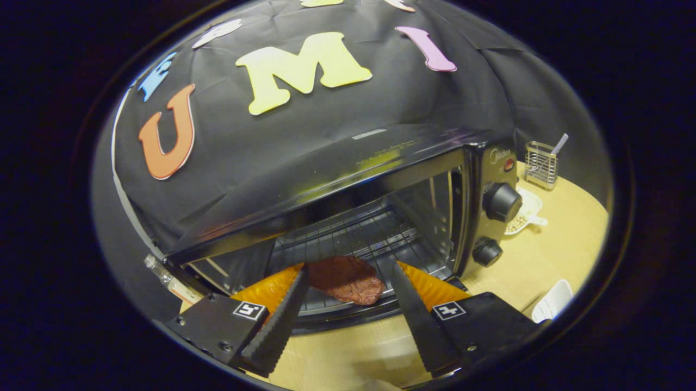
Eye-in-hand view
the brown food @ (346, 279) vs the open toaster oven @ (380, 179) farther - the brown food
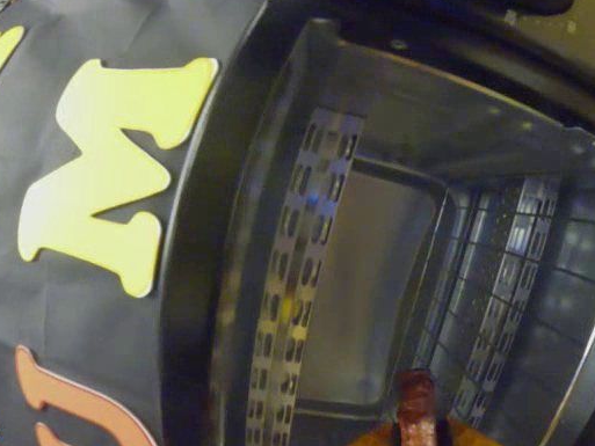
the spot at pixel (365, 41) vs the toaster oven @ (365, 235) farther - the toaster oven @ (365, 235)
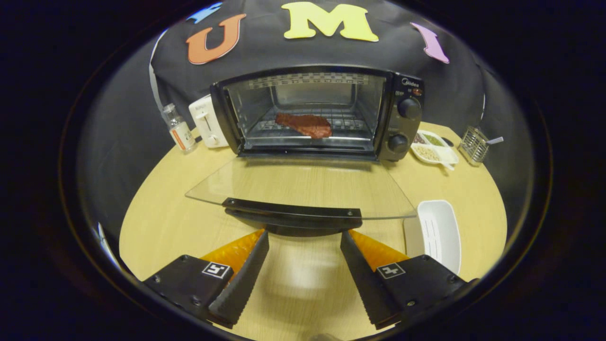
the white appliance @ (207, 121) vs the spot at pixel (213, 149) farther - the spot at pixel (213, 149)
